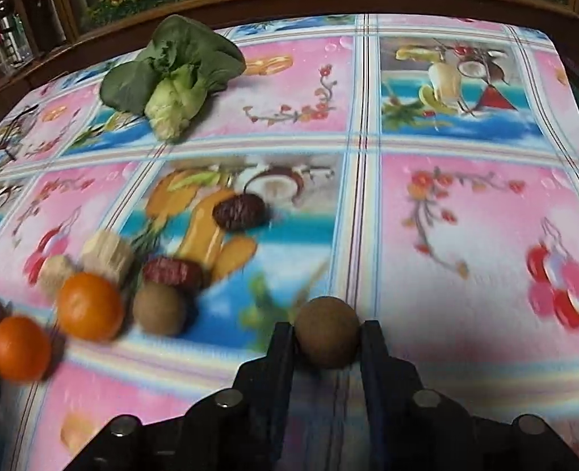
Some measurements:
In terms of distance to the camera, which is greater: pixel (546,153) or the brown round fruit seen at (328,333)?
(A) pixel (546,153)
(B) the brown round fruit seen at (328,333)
(A)
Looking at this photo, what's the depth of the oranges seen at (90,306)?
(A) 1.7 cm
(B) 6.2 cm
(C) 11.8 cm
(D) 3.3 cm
(C)
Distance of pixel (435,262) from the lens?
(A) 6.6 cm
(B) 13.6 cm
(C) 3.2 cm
(B)
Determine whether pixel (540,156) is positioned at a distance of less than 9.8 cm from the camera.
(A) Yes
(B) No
(B)
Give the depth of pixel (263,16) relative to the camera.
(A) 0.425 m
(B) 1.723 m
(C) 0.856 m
(C)
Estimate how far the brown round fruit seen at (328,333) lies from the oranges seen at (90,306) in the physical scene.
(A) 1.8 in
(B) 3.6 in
(B)
